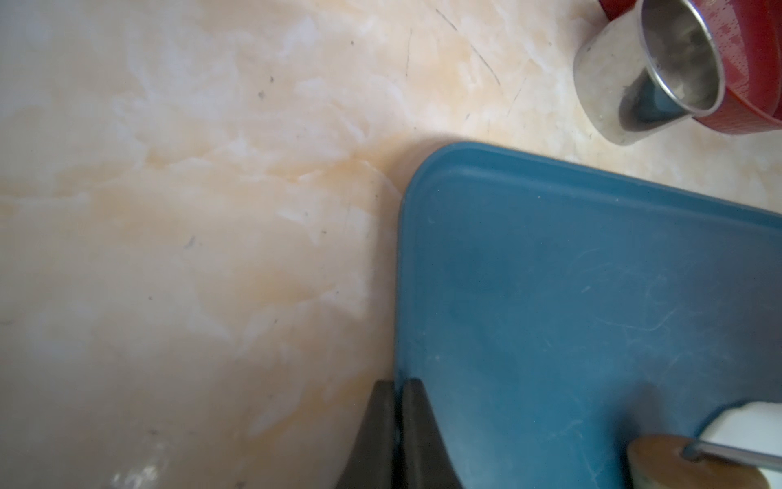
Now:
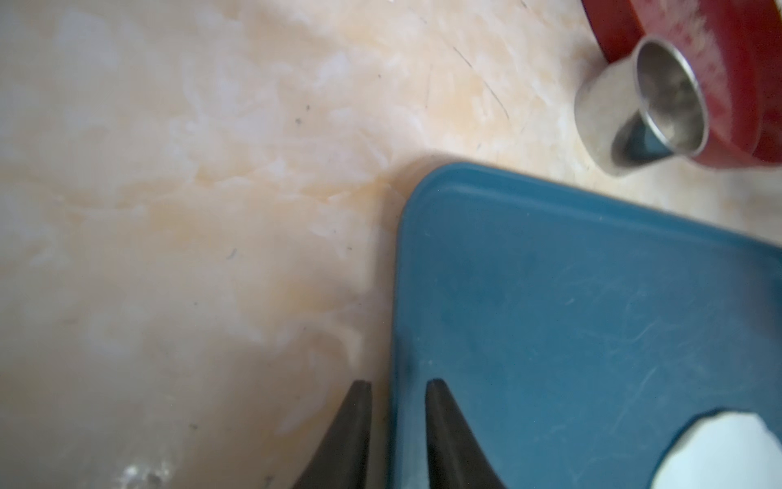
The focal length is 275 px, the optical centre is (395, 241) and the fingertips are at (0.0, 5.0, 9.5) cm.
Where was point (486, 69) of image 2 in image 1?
[473, 32]
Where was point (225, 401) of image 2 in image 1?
[188, 404]
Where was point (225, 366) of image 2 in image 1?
[187, 365]
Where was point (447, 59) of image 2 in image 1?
[428, 22]
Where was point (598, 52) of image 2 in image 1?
[598, 10]
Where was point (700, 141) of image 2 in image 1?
[714, 100]
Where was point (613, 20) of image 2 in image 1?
out of view
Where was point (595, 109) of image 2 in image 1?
[596, 70]
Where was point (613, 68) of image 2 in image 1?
[615, 23]
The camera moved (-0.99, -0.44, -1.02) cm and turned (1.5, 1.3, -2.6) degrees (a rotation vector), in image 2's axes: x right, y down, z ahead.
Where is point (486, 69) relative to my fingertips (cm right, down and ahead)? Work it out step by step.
Same point in image 1: (473, 32)
Lens distortion: small
With the camera's turn undone = (473, 32) rotated by (-1.5, -1.3, 2.6) degrees = (474, 48)
Shift in y = 48 - 69 = -21 px
Pixels from centre = 48 - 241 = -193 px
Depth = (focal length * move down - pixels from centre * move ahead) / shift = (275 * (-0.44) - (-193) * (-1.02)) / (-21) = (-121 - 196.86) / (-21) = -317.86 / (-21) = 15.1 cm
Right of the camera ≈ 5.0 cm
Down from the camera ≈ -8.9 cm
From the fingertips = (right, down, depth) - fingertips = (5.0, -8.9, 15.1) - (0.0, 5.0, 9.5) = (5.0, -13.9, 5.6) cm
Would the fingertips close on that exact spot? no
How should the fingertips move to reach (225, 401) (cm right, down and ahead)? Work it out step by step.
Same point in image 1: (188, 404)
Lens distortion: small
With the camera's turn undone = (188, 404) rotated by (-1.5, -1.3, 2.6) degrees = (167, 407)
Shift in x = 167 - 225 = -58 px
Pixels from centre = 167 - 395 = -228 px
Depth = (focal length * move right - pixels from centre * move ahead) / shift = (275 * (-0.99) - (-228) * (-1.02)) / (-58) = (-272.25 - 232.56) / (-58) = -504.81 / (-58) = 8.7 cm
Right of the camera ≈ -5.4 cm
Down from the camera ≈ 4.8 cm
From the fingertips = (right, down, depth) - fingertips = (-5.4, 4.8, 8.7) - (0.0, 5.0, 9.5) = (-5.4, -0.2, -0.8) cm
Would the fingertips close on that exact spot? no
